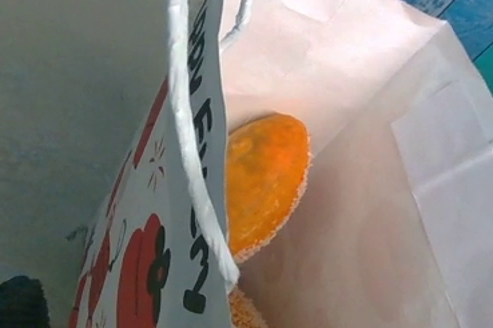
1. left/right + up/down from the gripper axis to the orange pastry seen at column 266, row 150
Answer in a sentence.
Move 0.011 m to the left and 0.064 m down.
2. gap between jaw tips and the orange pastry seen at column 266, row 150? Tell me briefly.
0.178 m away.
